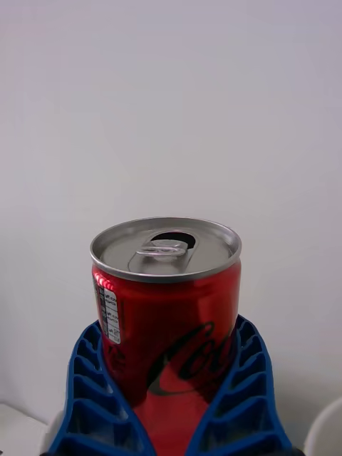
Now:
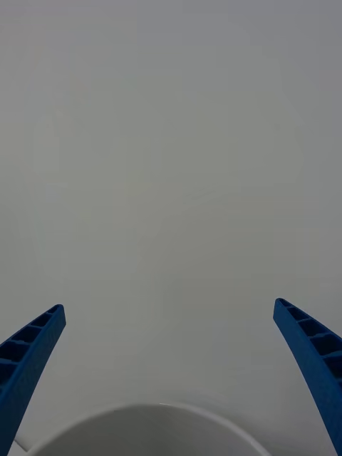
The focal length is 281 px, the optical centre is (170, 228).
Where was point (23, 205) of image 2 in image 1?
[40, 235]
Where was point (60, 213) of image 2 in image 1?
[69, 236]
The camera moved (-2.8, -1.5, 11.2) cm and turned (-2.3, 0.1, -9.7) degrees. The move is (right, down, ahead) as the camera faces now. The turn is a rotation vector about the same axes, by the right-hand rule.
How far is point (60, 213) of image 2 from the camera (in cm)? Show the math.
In image 1: (69, 236)
Lens distortion: small
With the camera's turn undone = (69, 236) rotated by (2.3, -0.1, 9.7) degrees = (69, 208)
Parallax in x = 69 - 60 = 9 px, too small to triangulate
Depth by eye ~ 35.4 cm
